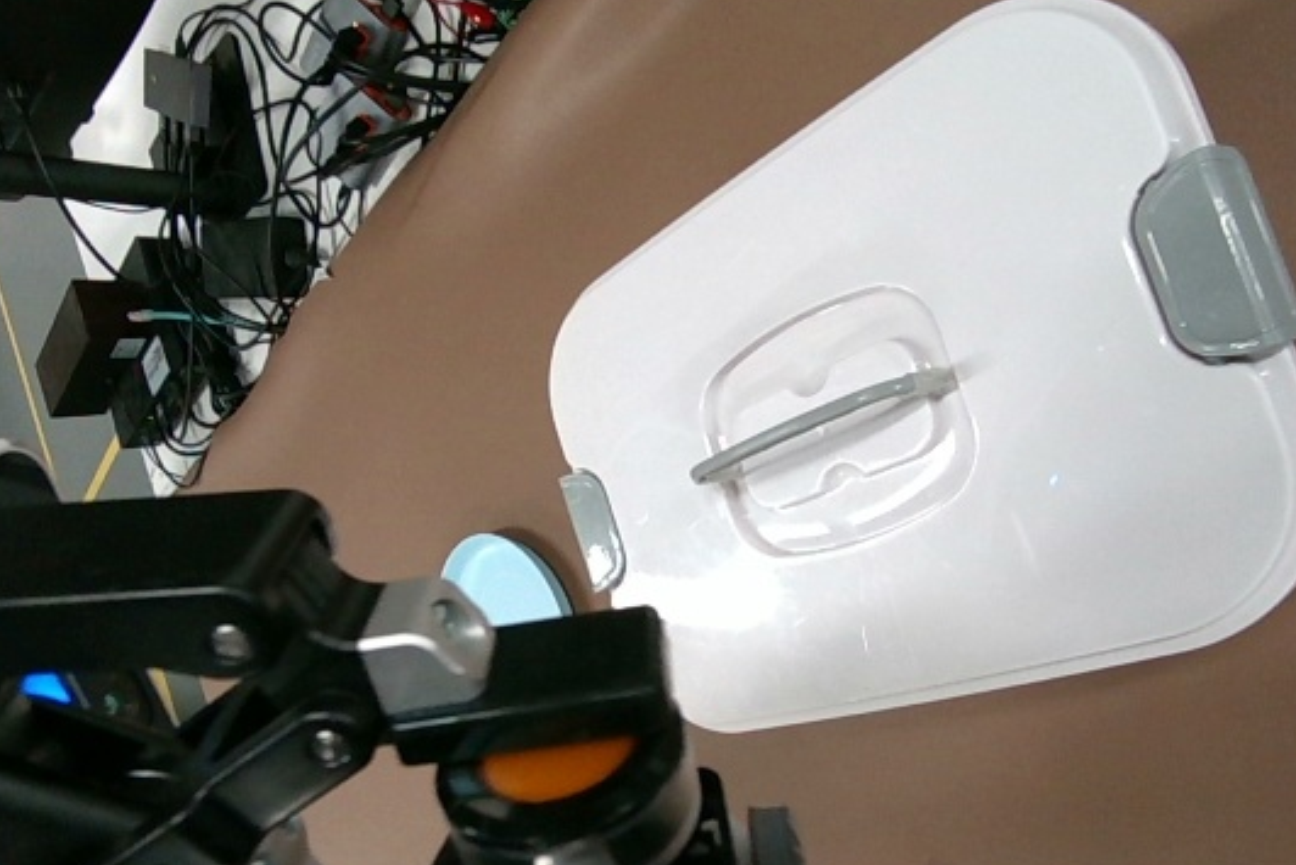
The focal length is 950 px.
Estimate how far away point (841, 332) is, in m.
0.388
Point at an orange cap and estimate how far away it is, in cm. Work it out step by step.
Pixel: (546, 771)
Endpoints: (487, 783), (624, 763)
Apparent size = sqrt((624 - 487)**2 + (783 - 763)**2) = 138 px
Actual size ~ 1.9 cm
Depth = focal length * actual size / apparent size = 950 * 1.9 / 138 = 13.1 cm
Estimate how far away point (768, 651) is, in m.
0.438
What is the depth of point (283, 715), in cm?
14.2
